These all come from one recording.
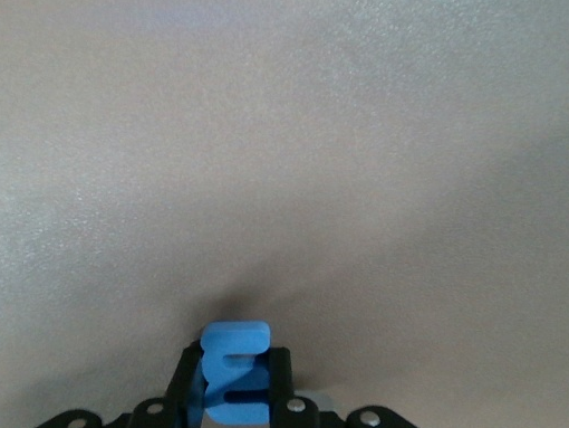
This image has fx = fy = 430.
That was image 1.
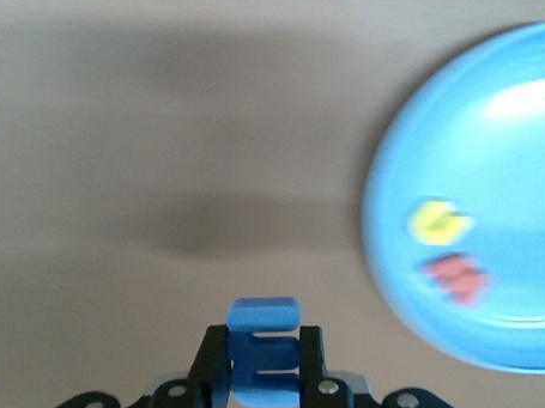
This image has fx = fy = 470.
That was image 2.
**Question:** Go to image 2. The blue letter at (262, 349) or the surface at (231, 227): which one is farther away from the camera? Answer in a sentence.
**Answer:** Of the two, the blue letter at (262, 349) and the surface at (231, 227), the farther is the surface at (231, 227).

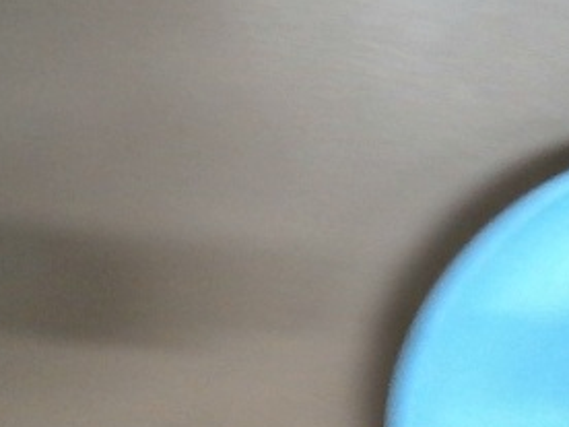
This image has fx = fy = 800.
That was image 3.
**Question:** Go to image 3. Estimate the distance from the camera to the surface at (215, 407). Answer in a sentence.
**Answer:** The surface at (215, 407) appears at a camera distance of 11.1 inches.

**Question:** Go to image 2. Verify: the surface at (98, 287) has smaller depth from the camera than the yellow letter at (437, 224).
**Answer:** No

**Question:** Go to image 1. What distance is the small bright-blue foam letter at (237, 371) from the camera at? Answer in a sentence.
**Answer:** The small bright-blue foam letter at (237, 371) sits 5.6 inches from the camera.

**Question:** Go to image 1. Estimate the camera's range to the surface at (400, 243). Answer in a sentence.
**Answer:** The surface at (400, 243) has a depth from the camera of 5.9 inches.

